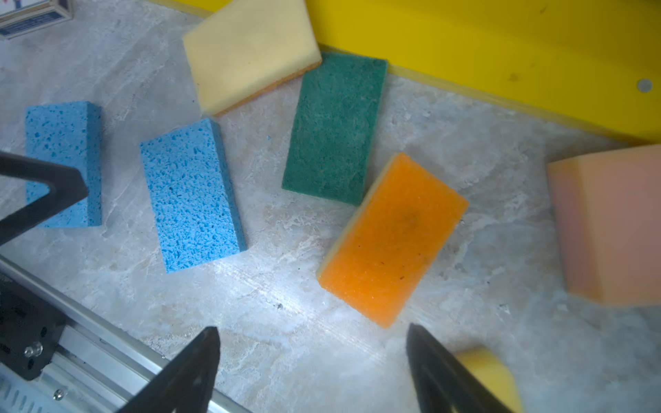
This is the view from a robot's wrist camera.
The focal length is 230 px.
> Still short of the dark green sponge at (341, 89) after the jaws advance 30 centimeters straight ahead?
no
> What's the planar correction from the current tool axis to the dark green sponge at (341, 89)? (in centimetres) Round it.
right: 3 centimeters; up: 8 centimeters
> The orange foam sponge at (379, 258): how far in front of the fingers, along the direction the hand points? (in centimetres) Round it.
8 centimeters
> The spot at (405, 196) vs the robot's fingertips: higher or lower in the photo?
higher
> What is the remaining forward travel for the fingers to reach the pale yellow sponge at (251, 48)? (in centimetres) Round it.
17 centimeters
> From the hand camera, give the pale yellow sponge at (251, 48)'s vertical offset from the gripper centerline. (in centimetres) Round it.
up: 11 centimeters
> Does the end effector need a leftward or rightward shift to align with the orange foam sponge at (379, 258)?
right
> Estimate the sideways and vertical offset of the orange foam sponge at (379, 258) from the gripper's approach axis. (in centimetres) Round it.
right: 5 centimeters; down: 3 centimeters
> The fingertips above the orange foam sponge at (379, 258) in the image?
no
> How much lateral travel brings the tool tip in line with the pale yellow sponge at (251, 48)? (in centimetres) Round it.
left: 5 centimeters
